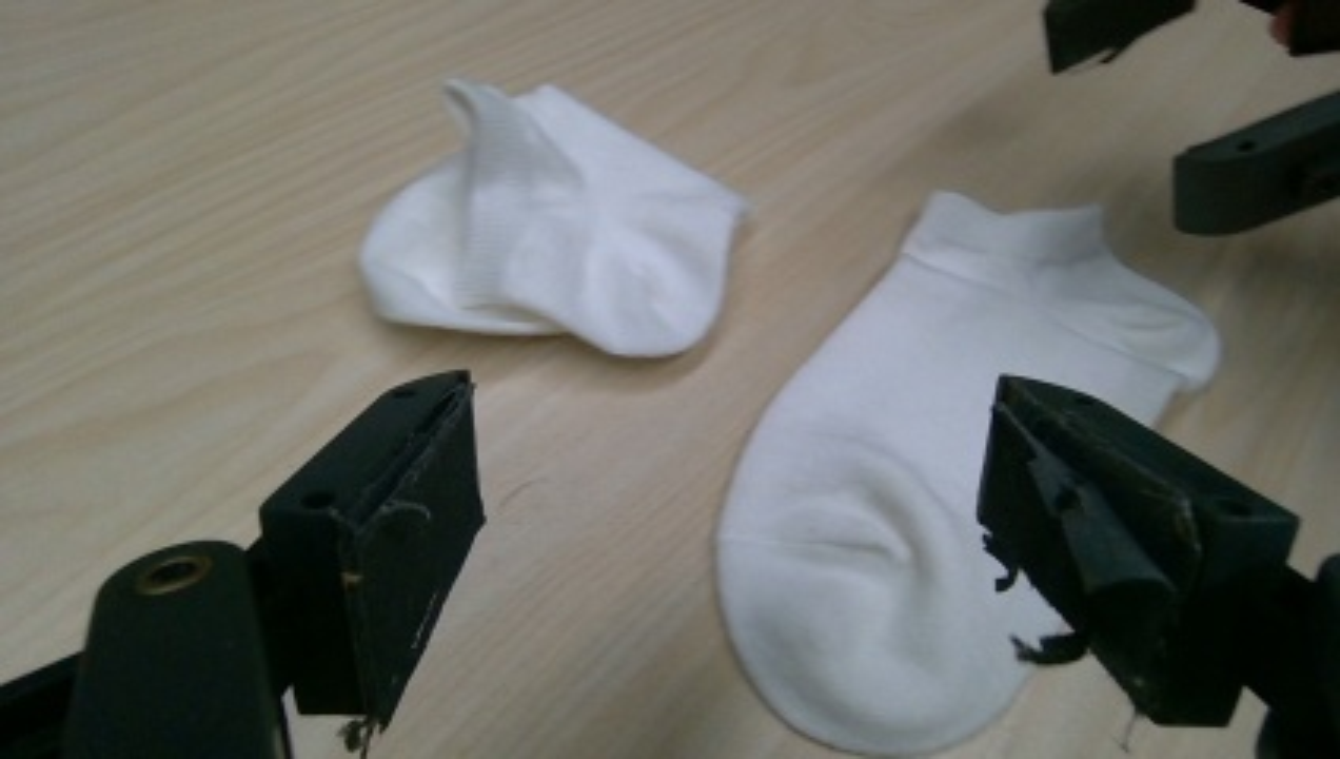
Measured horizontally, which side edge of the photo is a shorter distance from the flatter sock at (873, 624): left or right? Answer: Right.
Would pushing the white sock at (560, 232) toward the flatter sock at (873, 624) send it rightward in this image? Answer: Yes.
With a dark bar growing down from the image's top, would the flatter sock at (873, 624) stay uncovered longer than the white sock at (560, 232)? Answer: Yes.
